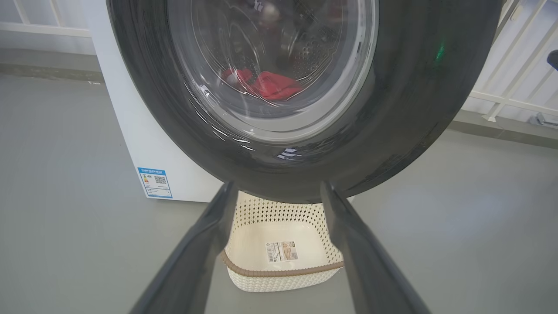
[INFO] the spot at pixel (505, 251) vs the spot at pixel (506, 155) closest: spot at pixel (505, 251)
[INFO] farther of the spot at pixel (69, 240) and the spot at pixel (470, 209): spot at pixel (470, 209)
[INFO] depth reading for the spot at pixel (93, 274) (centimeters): 42
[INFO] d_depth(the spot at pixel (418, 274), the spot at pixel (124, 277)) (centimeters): 14
